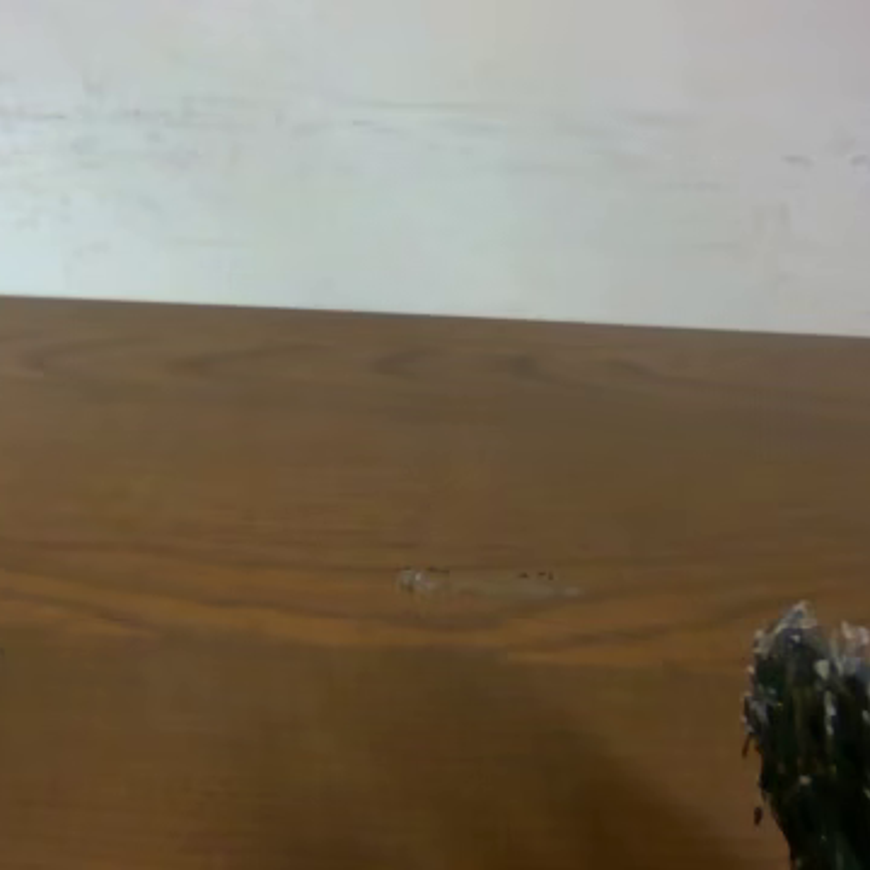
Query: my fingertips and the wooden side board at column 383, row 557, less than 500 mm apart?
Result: Yes.
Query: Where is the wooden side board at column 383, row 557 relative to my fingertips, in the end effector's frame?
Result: 16 mm to the right, 136 mm down and 240 mm forward.
